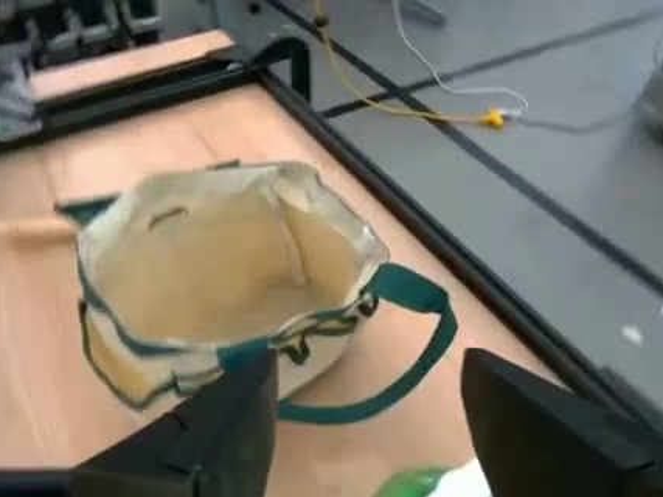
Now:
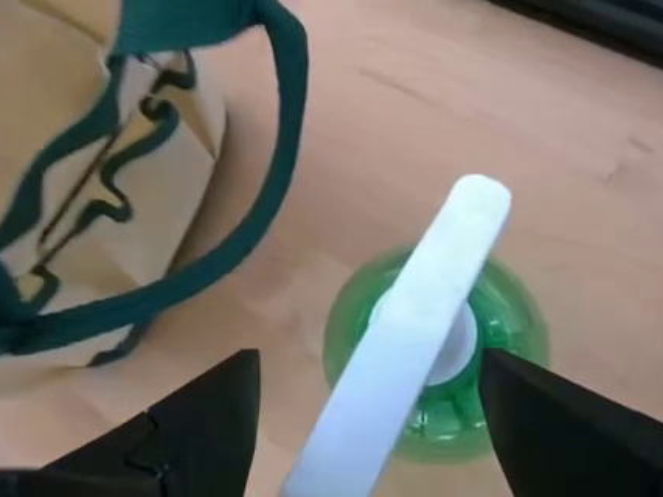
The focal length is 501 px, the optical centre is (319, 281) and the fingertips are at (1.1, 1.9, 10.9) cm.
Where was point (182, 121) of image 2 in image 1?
[351, 332]
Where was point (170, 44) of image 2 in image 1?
[391, 300]
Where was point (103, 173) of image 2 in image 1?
[309, 334]
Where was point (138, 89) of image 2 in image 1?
[352, 306]
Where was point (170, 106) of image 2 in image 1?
[357, 320]
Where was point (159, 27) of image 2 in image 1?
[394, 288]
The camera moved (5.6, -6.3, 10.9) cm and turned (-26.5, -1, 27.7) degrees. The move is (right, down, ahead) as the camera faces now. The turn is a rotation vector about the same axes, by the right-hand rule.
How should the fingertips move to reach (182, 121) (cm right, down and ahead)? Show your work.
Match in image 1: (351, 332)
Lens distortion: small
Without the rotation = (351, 332) rotated by (26.5, 1, -27.7) degrees = (325, 76)
Disparity in x = 325 - 182 = 143 px
Pixels from centre = 325 - 319 = 6 px
Depth = (focal length * move right - pixels from centre * move ahead) / disparity = (501 * 5.6 - 6 * 10.9) / 143 = (2805.6 - 65.4) / 143 = 2740.2 / 143 = 19.2 cm
Right of the camera = (x - centre x) * depth / focal length = (182 - 319) * 19.2 / 501 = -5.3 cm
Down from the camera = (y - centre y) * depth / focal length = (121 - 281) * 19.2 / 501 = -6.1 cm
Offset = (right, down, depth) - fingertips = (-5.3, -6.1, 19.2) - (1.1, 1.9, 10.9) = (-6.4, -8.0, 8.3) cm
If I closed now, would that point be between the fingertips? no
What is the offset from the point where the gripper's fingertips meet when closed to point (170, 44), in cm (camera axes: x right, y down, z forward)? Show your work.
Match in image 1: (391, 300)
Lens distortion: small
Without the rotation = (391, 300) rotated by (26.5, 1, -27.7) degrees = (349, 20)
Disparity in x = 349 - 170 = 179 px
Pixels from centre = 349 - 319 = 30 px
Depth = (focal length * move right - pixels from centre * move ahead) / disparity = (501 * 5.6 - 30 * 10.9) / 179 = (2805.6 - 327) / 179 = 2478.6 / 179 = 13.8 cm
Right of the camera = (x - centre x) * depth / focal length = (170 - 319) * 13.8 / 501 = -4.1 cm
Down from the camera = (y - centre y) * depth / focal length = (44 - 281) * 13.8 / 501 = -6.5 cm
Offset = (right, down, depth) - fingertips = (-4.1, -6.5, 13.8) - (1.1, 1.9, 10.9) = (-5.2, -8.4, 2.9) cm
If I closed now, would that point be between the fingertips? no
